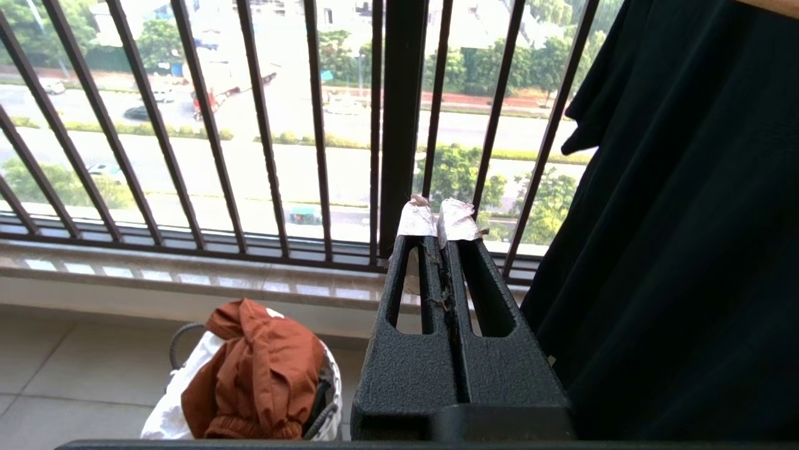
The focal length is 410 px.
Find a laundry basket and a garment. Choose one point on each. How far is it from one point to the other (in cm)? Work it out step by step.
Laundry basket: at (165, 425), depth ≈ 72.4 cm
Garment: at (251, 391), depth ≈ 69.4 cm
Offset in the image plane ≈ 18.0 cm
Depth offset = 72.4 - 69.4 = 3.0 cm
Distance = √(offset in the image plane² + depth offset²) = √(18.0² + 3.0²) = 18.2 cm
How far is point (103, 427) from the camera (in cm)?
98.8
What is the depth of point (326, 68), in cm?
77.2
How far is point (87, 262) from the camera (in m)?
1.085
